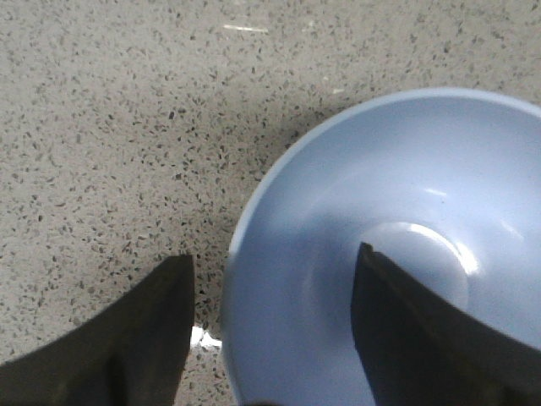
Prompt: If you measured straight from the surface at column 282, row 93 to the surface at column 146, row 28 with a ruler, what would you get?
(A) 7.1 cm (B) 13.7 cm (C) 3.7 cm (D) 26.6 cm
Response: A

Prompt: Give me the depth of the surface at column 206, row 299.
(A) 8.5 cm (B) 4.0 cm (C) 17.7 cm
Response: C

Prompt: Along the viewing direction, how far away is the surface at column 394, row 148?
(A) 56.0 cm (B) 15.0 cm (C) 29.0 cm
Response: B

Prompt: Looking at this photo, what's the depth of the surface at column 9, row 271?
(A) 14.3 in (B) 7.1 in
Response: B

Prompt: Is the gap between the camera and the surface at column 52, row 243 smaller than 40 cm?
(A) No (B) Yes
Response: B

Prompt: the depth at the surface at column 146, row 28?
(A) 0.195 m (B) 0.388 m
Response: A

